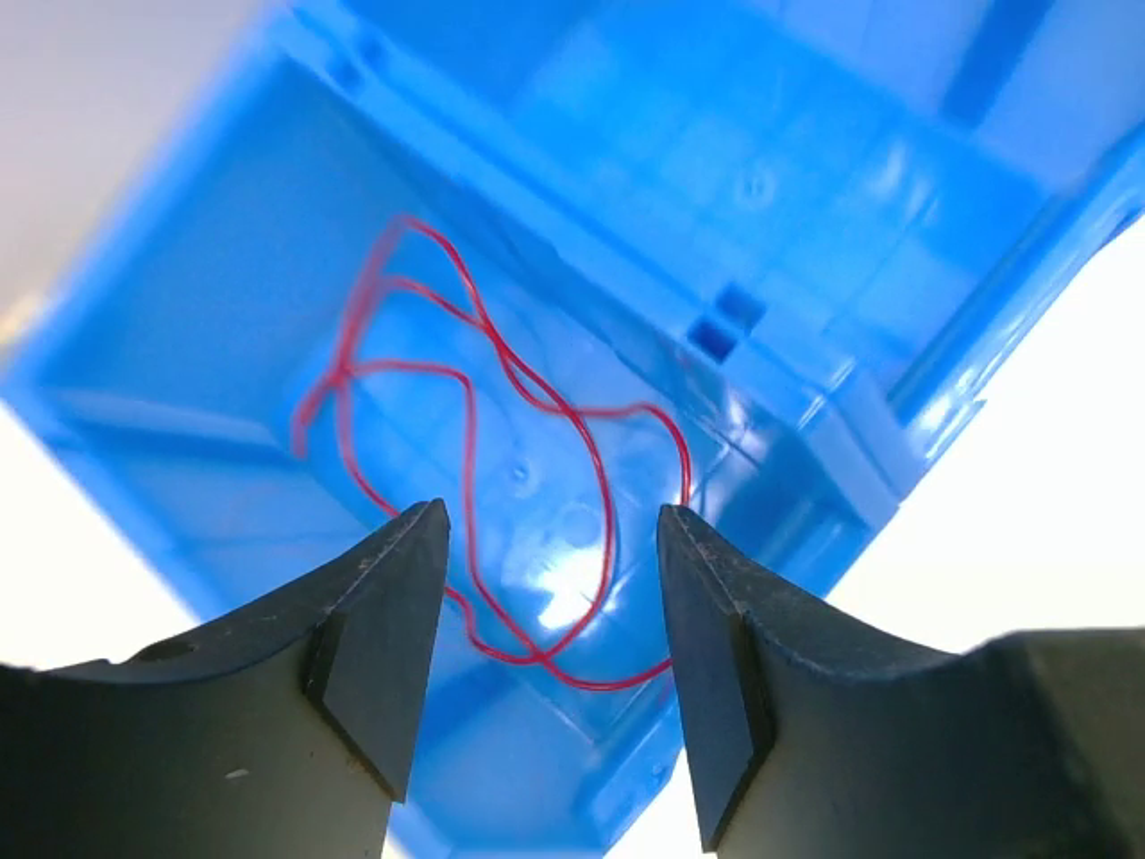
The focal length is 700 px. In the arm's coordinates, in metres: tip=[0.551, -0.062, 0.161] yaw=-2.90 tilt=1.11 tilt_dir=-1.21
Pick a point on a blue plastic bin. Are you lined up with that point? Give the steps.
Blue plastic bin: at (780, 222)
Going straight down, the gripper lands at: (642, 546)
Error right in the image ≈ 0.060 m
Error up in the image ≈ 0.126 m
Image right, in the arm's axes = (cos(yaw), sin(yaw)) = (cos(-2.90), sin(-2.90)) = (-0.971, -0.239)
Image up, in the arm's axes = (-sin(yaw), cos(yaw)) = (0.239, -0.971)
Move = error right × image right + error up × image up = 0.060 × (-0.971, -0.239) + 0.126 × (0.239, -0.971) = (-0.028, -0.137) m
Goal = tip + move = (0.551, -0.062) + (-0.028, -0.137) = (0.523, -0.199) m
Length of the move = √((-0.028)² + (-0.137)²) = 0.140 m
Lined up (within 0.02 m)? 0.140 ≥ 0.02, so no
